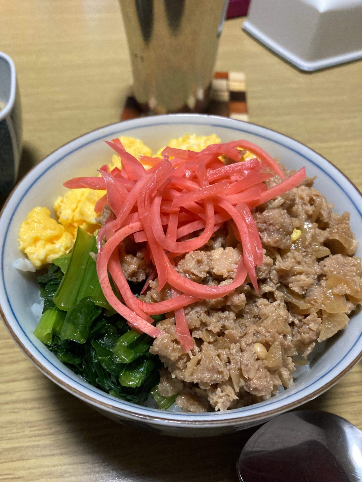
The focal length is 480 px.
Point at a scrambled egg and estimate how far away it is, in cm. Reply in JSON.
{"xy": [82, 207], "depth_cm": 21.6}
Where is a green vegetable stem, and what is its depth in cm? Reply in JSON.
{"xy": [80, 275], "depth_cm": 19.4}
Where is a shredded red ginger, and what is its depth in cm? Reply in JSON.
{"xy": [177, 219], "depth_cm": 18.1}
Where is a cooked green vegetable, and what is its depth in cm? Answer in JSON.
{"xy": [93, 332], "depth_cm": 18.3}
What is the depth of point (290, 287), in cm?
18.0
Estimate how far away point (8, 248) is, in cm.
19.6
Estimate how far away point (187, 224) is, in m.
0.18
